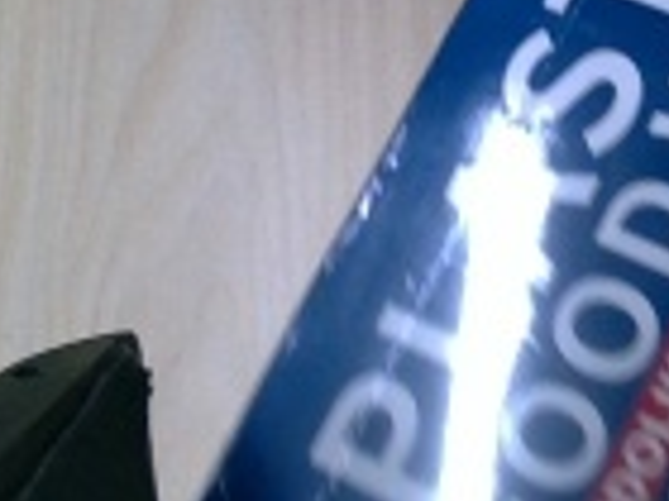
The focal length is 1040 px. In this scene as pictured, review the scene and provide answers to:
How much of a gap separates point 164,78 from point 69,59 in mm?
23

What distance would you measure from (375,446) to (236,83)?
14.8 centimetres

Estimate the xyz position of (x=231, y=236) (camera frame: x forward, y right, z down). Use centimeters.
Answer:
(22.8, -2.1, -0.3)

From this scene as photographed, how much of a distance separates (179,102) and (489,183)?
144mm

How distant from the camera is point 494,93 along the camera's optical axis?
10.6 cm

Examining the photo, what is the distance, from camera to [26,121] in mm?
242

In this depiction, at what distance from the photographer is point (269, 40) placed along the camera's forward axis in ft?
0.77

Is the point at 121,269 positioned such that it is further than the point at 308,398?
Yes

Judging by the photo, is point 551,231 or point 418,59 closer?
point 551,231

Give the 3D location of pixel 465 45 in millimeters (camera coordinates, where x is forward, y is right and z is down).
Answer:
(109, 14, -21)

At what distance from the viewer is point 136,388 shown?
9.5cm

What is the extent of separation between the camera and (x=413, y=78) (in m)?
0.23

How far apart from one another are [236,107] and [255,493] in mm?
142

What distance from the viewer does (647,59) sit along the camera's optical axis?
0.334 feet

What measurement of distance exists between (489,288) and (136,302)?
0.14 m

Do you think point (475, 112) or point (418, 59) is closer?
point (475, 112)

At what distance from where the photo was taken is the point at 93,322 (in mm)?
230

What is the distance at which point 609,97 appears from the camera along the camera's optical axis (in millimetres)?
102

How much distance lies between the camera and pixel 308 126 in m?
0.23

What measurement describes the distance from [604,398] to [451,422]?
15 mm

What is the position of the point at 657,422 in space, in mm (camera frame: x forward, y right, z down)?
(94, 30, 16)
